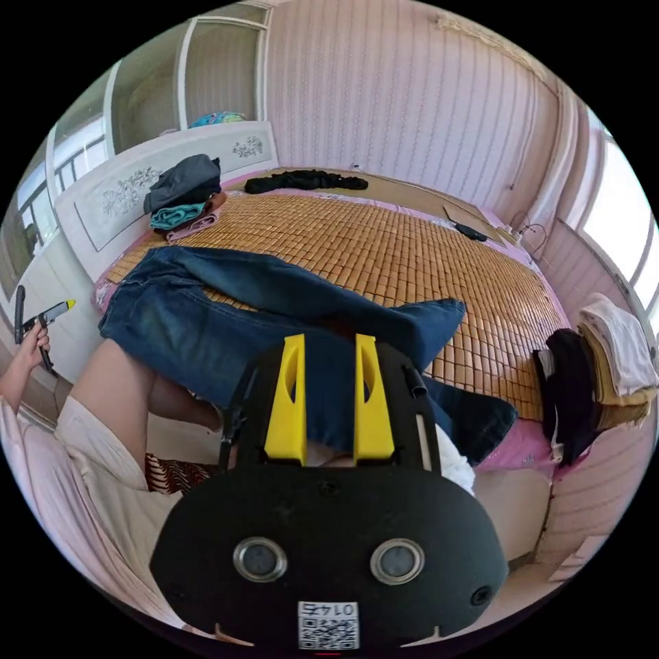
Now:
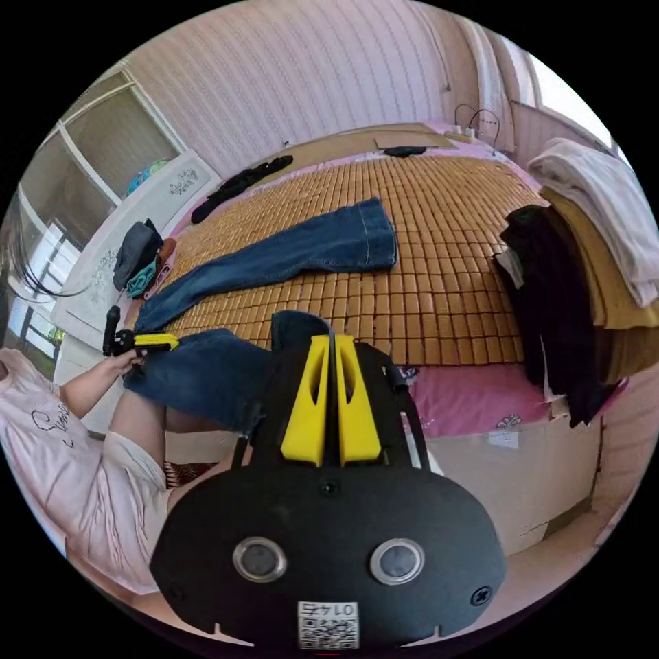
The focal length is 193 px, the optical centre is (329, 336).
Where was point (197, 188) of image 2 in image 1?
[256, 160]
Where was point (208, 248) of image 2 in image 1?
[274, 224]
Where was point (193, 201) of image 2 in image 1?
[248, 171]
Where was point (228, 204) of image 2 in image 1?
[297, 194]
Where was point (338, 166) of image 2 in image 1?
[418, 219]
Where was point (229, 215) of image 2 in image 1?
[300, 204]
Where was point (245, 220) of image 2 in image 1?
[325, 220]
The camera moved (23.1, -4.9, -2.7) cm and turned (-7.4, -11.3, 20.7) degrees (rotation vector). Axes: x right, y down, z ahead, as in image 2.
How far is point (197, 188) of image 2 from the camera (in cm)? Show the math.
Match in image 1: (256, 160)
Lens distortion: too large to triangulate
Depth ~ 106.0 cm
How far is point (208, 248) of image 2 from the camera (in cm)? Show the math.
Match in image 1: (274, 224)
Lens distortion: too large to triangulate
Depth ~ 56.6 cm
